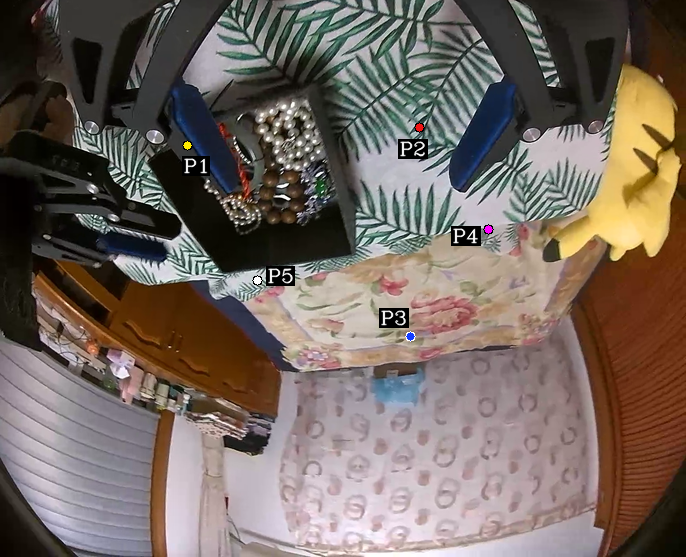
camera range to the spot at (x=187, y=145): 7.2 centimetres
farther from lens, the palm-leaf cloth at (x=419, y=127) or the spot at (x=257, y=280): the spot at (x=257, y=280)
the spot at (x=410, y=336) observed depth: 106.6 centimetres
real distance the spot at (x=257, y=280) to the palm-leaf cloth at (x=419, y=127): 55.6 centimetres
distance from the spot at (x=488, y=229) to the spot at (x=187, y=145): 58.7 centimetres
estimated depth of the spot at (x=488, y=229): 52.0 centimetres
